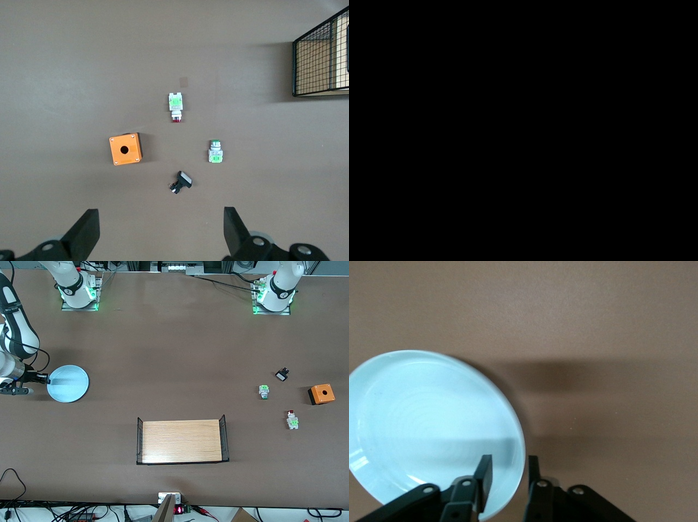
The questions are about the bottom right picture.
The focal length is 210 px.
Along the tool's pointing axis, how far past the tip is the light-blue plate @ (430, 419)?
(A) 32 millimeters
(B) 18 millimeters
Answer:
A
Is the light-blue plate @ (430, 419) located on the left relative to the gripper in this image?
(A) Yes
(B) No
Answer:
A
